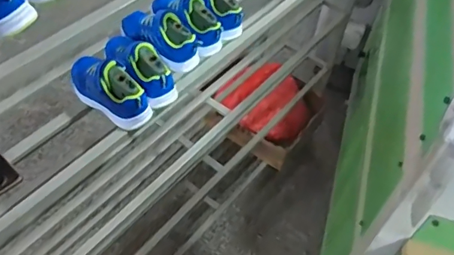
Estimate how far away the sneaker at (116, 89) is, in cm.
74.3
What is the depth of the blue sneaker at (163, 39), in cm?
82.5
